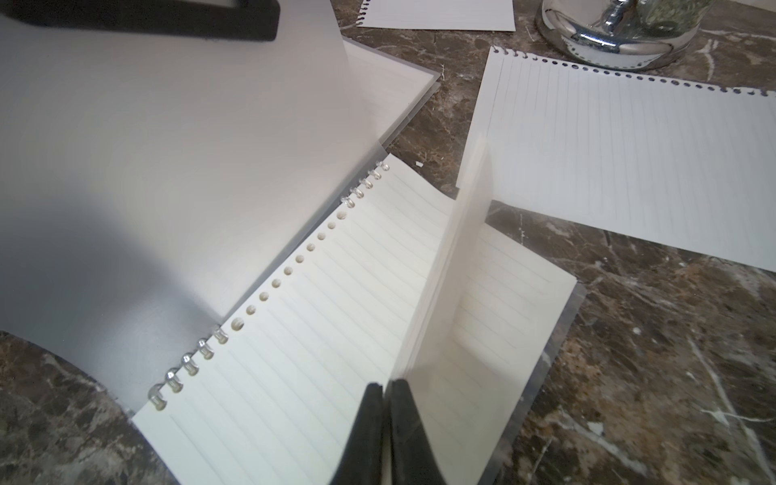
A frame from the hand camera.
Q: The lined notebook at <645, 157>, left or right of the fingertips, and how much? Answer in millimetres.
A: 198 mm to the right
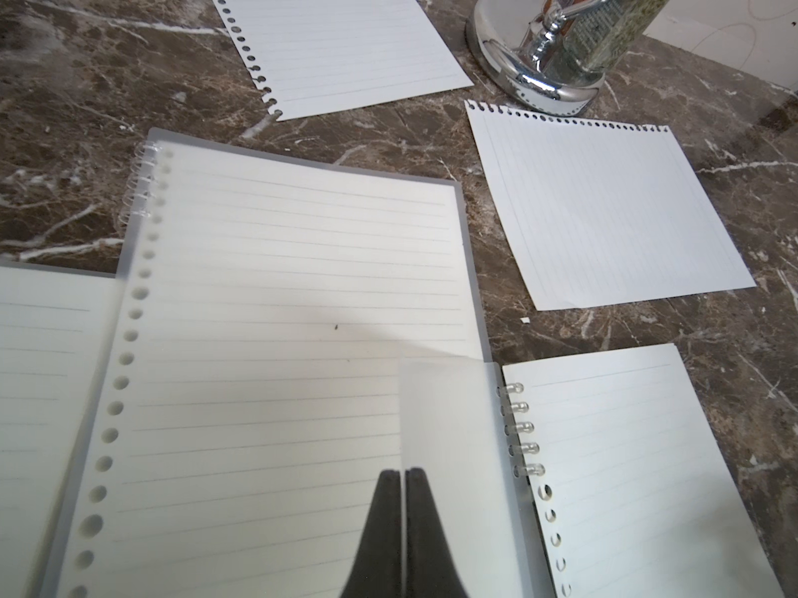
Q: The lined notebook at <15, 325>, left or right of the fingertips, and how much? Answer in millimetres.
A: 159 mm to the left
